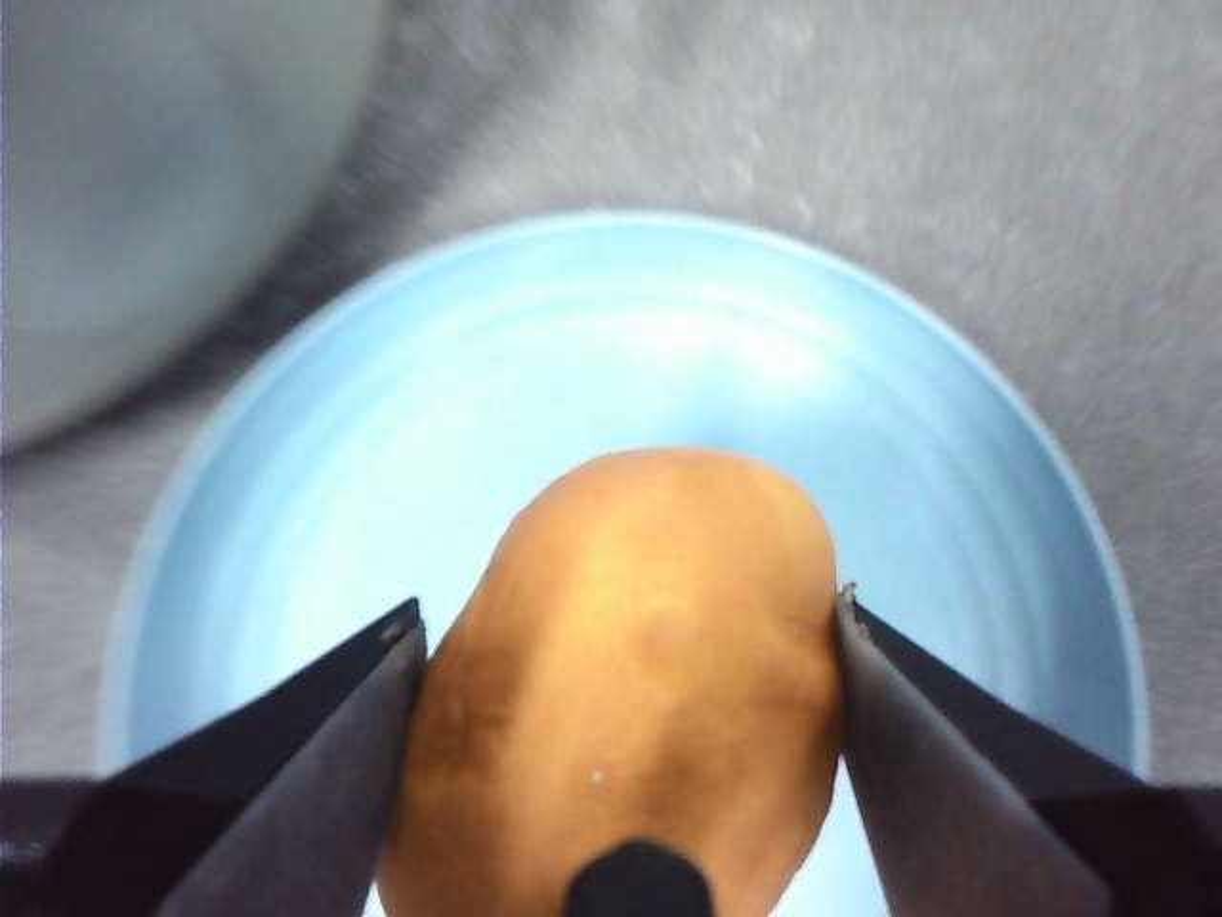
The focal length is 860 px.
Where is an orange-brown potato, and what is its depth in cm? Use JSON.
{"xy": [634, 679], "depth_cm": 9.7}
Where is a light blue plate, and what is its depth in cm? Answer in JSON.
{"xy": [358, 476], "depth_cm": 20.0}
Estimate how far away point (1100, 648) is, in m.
0.178
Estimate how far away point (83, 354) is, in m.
0.188
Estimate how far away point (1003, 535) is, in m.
0.193
